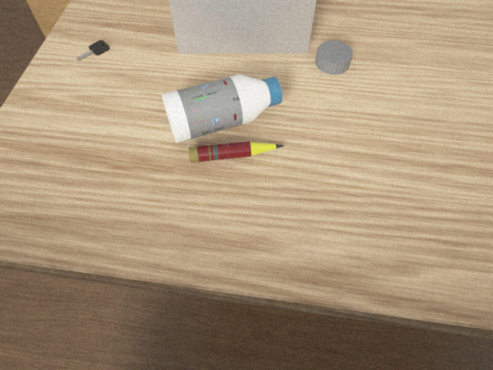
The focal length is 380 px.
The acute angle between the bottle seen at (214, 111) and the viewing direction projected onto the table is 70°.
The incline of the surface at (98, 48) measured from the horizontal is 1°.
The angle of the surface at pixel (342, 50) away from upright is 90°.
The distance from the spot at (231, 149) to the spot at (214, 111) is 1.6 inches.
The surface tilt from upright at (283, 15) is 0°.
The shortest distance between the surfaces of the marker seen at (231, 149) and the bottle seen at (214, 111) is 0.4 inches.
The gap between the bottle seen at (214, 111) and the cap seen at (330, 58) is 3.1 inches.
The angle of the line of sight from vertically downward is 32°.
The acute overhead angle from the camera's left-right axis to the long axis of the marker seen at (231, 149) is 7°.
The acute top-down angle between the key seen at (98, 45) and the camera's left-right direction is 44°.
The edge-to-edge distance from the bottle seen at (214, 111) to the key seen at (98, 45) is 5.7 inches.
